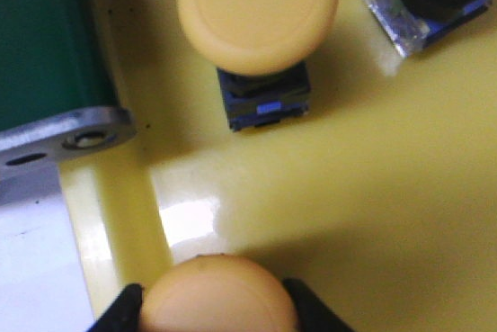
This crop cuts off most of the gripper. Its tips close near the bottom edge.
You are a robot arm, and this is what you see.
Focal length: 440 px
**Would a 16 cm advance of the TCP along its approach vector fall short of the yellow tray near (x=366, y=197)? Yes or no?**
no

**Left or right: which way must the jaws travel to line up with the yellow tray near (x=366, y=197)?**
right

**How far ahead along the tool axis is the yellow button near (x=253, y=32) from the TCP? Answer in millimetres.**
15 mm

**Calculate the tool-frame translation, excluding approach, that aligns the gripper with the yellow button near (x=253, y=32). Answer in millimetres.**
right 7 mm, up 70 mm

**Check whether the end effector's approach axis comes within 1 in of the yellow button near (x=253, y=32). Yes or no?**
no

